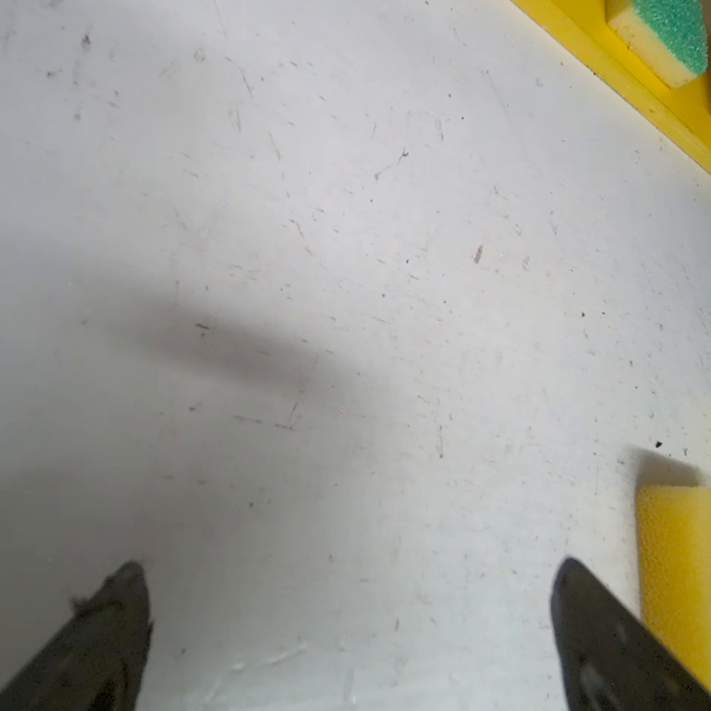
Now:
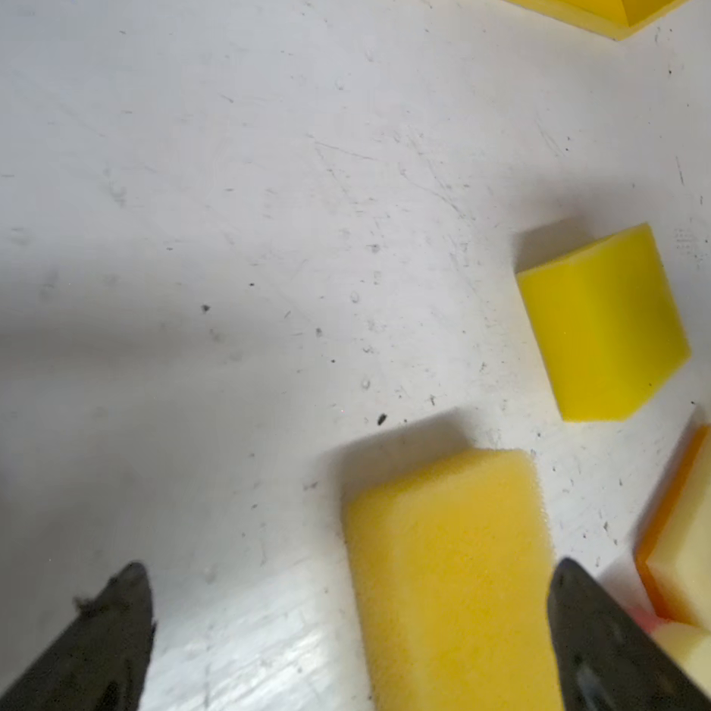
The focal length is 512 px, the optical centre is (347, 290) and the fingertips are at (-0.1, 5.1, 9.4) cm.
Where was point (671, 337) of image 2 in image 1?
out of view
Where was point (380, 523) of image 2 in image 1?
[672, 501]
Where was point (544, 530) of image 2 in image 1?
out of view
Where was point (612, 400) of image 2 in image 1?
out of view
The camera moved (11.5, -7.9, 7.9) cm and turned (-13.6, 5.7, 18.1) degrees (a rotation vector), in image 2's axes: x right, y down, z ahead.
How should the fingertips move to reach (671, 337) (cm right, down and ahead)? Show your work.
Match in image 1: out of view, so can't triangulate
Estimated depth ≈ 25.6 cm
Right of the camera = (x − centre x) × depth ÷ focal length = (671 − 347) × 25.6 ÷ 512 = 16.2 cm
Down from the camera = (y − centre y) × depth ÷ focal length = (337 − 290) × 25.6 ÷ 512 = 2.4 cm
Offset = (right, down, depth) − fingertips = (16.2, 2.4, 25.6) − (-0.1, 5.1, 9.4) = (16.3, -2.7, 16.2) cm
Between the fingers? no
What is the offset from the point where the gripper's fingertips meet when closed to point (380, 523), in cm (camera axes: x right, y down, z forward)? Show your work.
Match in image 1: (672, 501)
Lens distortion: small
Corrected for the turn = (672, 501) rotated by (13.6, -5.7, -18.1) degrees = (619, 273)
Parallax in y = 273 − 523 = -250 px
Pixels from centre = 273 − 290 = -17 px
Depth = (focal length × move down − pixels from centre × move ahead) ÷ parallax = (512 × (-7.9) − (-17) × 7.9) ÷ (-250) = (-4044.8 − (-134.3)) ÷ (-250) = -3910.5 ÷ (-250) = 15.6 cm
Right of the camera ≈ 1.0 cm
Down from the camera ≈ 6.6 cm
Offset = (right, down, depth) − fingertips = (1.0, 6.6, 15.6) − (-0.1, 5.1, 9.4) = (1.1, 1.5, 6.2) cm
Between the fingers? no
